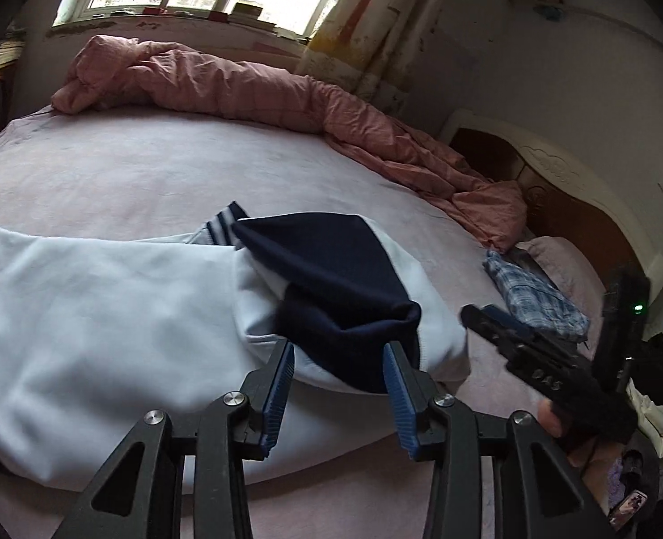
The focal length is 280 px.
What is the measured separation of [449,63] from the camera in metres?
1.117

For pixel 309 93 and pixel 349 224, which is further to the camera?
pixel 309 93

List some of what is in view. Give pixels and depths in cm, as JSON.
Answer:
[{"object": "jacket", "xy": [112, 316], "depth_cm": 12.8}]

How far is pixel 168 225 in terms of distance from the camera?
10.19 inches

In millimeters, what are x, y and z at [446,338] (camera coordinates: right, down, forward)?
(82, 49, 179)

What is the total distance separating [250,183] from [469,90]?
1623 mm

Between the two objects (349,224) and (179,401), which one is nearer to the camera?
(179,401)

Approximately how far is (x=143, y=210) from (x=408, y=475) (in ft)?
1.213

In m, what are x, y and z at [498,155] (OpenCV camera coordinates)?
(0.865, -0.599, 1.150)

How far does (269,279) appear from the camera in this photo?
17.2 centimetres

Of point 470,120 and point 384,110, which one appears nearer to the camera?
point 384,110

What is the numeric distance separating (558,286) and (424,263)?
534mm

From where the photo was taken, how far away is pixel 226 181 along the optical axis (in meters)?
0.388

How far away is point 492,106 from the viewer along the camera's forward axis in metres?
1.170

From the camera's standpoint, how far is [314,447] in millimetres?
134

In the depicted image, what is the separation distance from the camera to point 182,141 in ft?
1.507

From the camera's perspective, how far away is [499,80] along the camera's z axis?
110.1cm

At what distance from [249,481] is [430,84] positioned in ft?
5.525
